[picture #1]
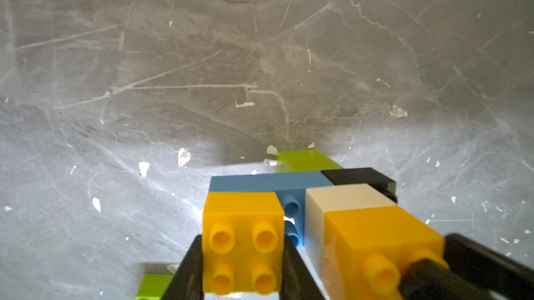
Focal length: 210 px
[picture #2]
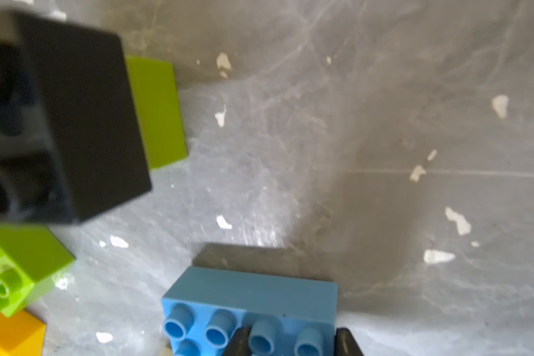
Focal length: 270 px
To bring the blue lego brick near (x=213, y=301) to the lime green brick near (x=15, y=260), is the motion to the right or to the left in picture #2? left
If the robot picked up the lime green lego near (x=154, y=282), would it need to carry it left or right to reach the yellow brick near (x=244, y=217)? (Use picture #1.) right
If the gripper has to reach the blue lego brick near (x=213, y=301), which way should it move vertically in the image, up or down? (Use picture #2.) up
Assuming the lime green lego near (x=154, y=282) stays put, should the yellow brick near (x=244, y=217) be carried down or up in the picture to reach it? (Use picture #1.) down
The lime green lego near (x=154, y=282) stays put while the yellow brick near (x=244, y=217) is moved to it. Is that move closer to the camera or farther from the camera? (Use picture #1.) farther
